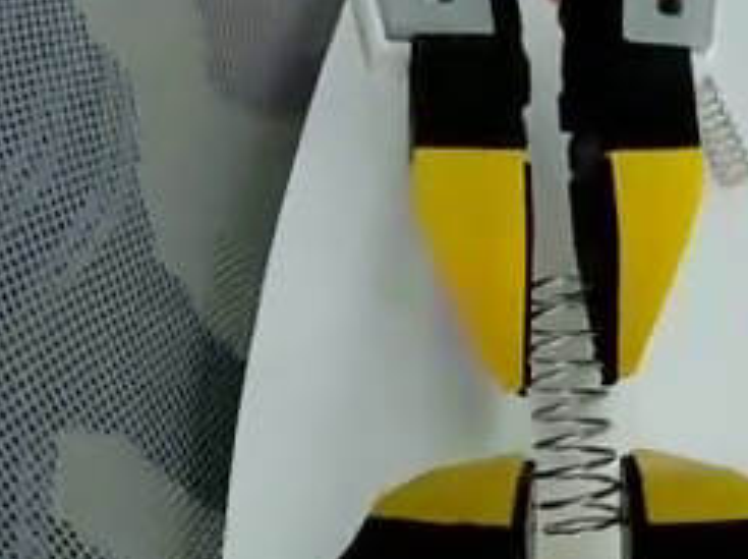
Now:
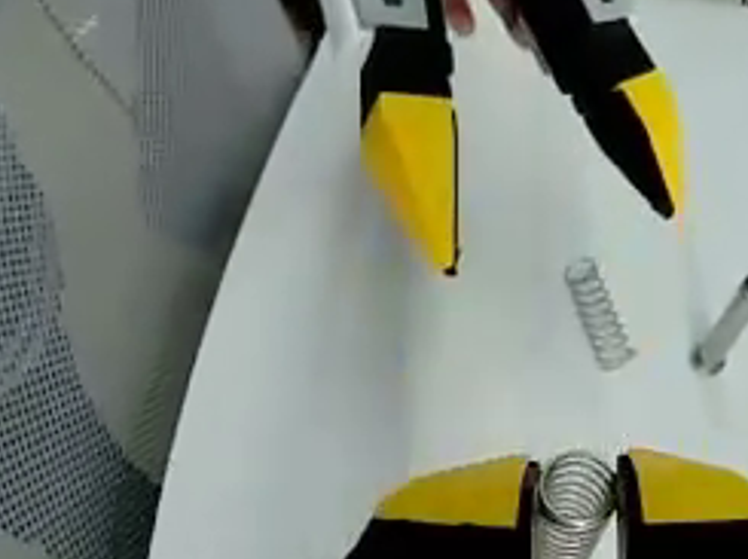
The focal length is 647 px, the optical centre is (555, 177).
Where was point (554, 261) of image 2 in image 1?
hidden
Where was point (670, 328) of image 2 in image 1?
out of view
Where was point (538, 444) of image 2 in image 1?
hidden
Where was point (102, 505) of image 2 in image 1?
[187, 386]
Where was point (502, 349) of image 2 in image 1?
hidden
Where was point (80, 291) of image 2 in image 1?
[151, 151]
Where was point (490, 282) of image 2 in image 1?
hidden
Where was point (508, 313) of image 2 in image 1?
hidden
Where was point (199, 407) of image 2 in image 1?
[288, 261]
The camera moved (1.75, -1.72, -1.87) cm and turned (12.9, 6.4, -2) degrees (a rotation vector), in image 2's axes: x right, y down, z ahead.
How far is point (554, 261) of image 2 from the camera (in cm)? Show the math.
Same point in image 1: hidden, so can't triangulate
Depth ~ 31.1 cm
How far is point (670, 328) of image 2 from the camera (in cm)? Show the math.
Same point in image 1: out of view, so can't triangulate
Depth ~ 29.2 cm
